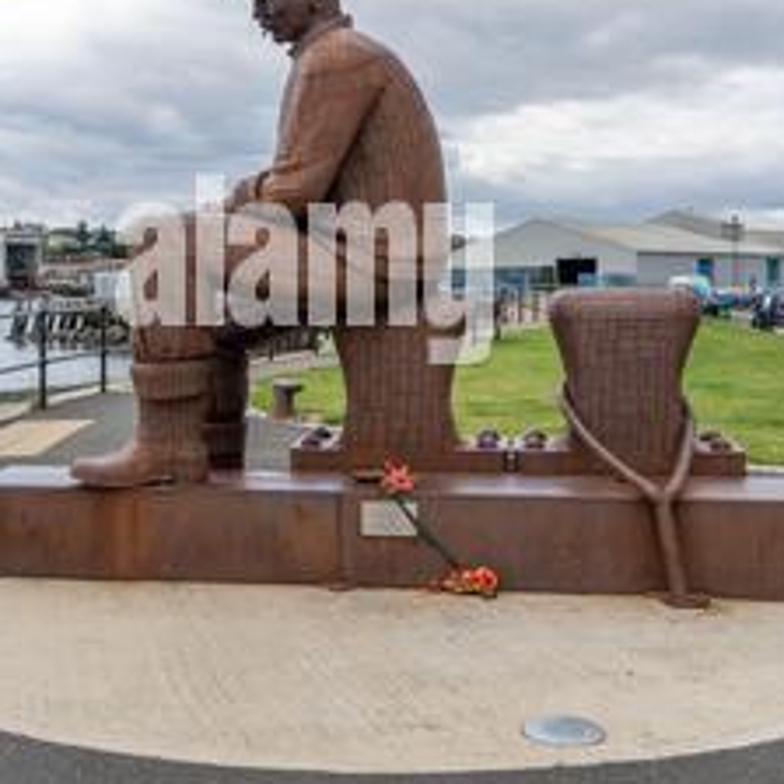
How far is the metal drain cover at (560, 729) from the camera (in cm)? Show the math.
Endpoints: (522, 730), (604, 730)
Real span ≈ 23.0 cm
Span in pixels = 604 − 522 = 82 px
Focal length ≈ 1260 px
Distance from the camera = focal length × real span ÷ span in pixels = 1260 × 23.0 ÷ 82 = 353.4 cm
